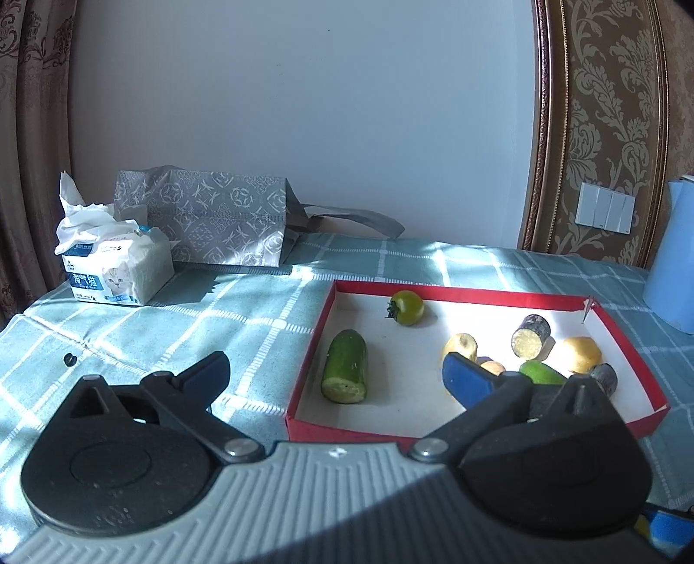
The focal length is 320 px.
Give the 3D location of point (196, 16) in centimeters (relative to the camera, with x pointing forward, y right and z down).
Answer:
(54.0, -34.0, -62.8)

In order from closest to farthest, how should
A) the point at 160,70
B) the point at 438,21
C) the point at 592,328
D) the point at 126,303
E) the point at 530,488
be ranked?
1. the point at 530,488
2. the point at 592,328
3. the point at 126,303
4. the point at 438,21
5. the point at 160,70

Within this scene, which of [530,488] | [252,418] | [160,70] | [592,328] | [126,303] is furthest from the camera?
[160,70]

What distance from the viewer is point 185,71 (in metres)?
0.608

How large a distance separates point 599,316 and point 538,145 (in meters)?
0.358

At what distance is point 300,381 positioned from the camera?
0.686 ft

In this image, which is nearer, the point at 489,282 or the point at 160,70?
the point at 489,282

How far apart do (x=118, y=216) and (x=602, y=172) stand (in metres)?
0.855

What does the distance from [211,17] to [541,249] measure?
909 millimetres

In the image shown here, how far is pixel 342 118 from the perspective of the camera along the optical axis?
614mm

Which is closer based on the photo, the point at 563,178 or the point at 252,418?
the point at 252,418

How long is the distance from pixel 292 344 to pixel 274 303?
72mm

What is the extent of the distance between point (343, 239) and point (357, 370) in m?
0.343

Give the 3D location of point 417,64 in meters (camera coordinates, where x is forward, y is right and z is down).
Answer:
(0.538, 0.163, -0.425)

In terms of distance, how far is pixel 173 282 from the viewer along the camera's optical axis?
1.289 ft

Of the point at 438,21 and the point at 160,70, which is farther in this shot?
the point at 160,70

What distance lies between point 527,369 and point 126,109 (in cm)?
100.6

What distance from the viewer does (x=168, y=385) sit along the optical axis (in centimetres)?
8.8

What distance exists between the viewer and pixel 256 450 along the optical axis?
58 mm

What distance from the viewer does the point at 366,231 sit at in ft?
2.021

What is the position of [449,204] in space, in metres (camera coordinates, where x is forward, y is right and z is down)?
(0.650, 0.241, -0.151)

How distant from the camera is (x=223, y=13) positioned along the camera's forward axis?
0.534 meters

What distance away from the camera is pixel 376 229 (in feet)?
1.910
